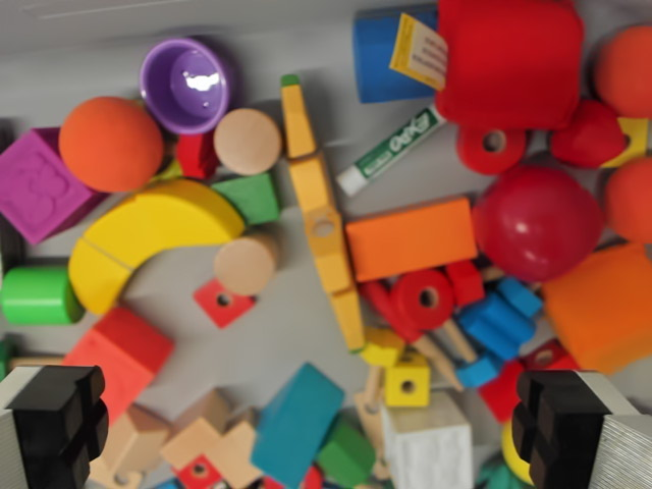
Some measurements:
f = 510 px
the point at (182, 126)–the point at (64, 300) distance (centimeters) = 15
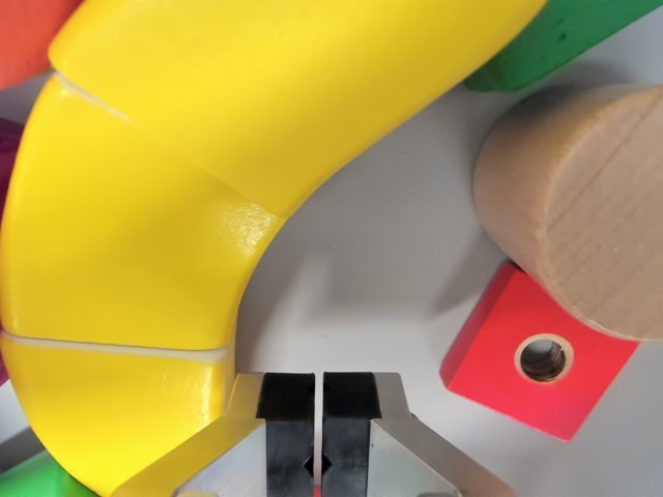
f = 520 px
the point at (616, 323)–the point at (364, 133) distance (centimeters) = 5
